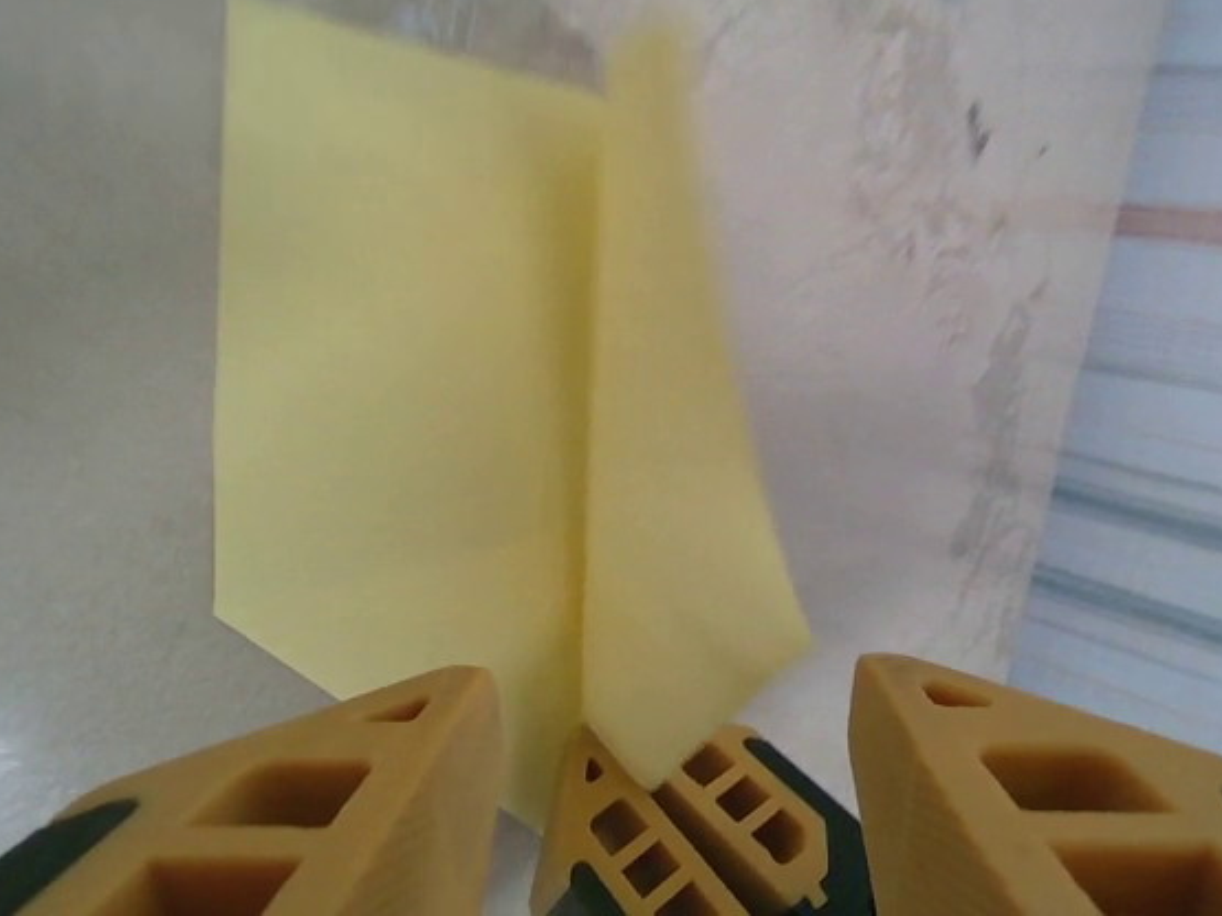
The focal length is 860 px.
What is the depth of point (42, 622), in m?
0.122
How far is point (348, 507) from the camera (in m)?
0.159
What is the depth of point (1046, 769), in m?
0.071
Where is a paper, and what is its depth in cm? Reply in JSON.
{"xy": [485, 452], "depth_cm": 18.4}
